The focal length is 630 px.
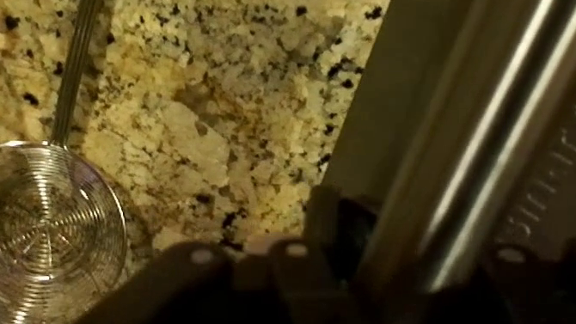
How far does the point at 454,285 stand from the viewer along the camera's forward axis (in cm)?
12.0

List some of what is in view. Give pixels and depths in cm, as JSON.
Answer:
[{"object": "smooth bar", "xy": [525, 78], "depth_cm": 10.7}]

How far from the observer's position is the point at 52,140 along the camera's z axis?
0.431 metres

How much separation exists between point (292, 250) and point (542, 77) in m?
0.056

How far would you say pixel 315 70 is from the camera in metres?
0.428

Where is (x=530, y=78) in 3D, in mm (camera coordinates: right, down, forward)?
(39, -14, 107)

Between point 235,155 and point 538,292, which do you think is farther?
point 235,155

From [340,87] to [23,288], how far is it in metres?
0.301

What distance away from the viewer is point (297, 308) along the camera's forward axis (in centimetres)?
10.3

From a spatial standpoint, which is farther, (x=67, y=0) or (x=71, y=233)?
(x=71, y=233)

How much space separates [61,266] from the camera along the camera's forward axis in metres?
0.491

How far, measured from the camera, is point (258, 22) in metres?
0.413

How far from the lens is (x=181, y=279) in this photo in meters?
0.114

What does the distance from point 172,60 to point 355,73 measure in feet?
0.405

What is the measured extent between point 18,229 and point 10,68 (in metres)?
0.132

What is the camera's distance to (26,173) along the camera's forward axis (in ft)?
1.487

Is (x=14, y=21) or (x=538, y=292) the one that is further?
(x=14, y=21)

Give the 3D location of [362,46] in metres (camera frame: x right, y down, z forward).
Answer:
(0.048, -0.076, 0.423)
